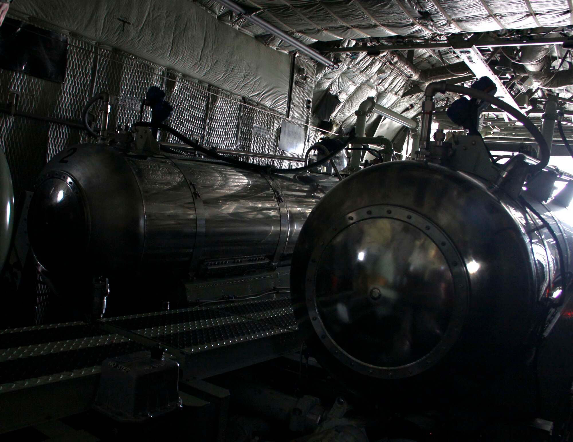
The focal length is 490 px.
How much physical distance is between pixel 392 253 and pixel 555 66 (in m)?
8.43

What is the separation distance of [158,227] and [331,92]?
6.14 m

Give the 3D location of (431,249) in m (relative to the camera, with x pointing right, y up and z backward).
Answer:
(0.66, -0.13, -2.23)

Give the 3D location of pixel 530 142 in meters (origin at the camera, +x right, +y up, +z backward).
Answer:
(6.87, 2.22, -13.88)

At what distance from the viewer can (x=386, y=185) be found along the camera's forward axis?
2.45m

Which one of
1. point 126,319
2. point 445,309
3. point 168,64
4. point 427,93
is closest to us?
point 445,309

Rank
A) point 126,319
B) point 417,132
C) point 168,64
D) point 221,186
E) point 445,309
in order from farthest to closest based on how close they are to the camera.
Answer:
point 417,132
point 168,64
point 221,186
point 126,319
point 445,309

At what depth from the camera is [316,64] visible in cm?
843

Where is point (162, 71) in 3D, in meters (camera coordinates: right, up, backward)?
(-1.47, 1.77, -5.84)

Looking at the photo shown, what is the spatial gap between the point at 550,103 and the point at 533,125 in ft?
12.1

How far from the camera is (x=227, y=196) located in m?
4.41

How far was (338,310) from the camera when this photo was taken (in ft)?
8.08

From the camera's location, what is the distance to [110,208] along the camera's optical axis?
11.8 feet

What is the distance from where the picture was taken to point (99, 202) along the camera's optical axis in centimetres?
360

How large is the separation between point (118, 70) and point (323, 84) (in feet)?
14.7

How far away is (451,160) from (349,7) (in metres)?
3.53

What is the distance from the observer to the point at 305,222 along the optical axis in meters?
2.75

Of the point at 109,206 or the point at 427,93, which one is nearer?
the point at 427,93

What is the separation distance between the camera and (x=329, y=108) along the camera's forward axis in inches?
360

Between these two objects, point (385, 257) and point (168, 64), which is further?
point (168, 64)

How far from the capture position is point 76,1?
4633mm

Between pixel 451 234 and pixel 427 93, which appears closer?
pixel 451 234

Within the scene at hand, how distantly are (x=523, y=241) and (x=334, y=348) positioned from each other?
1.04m
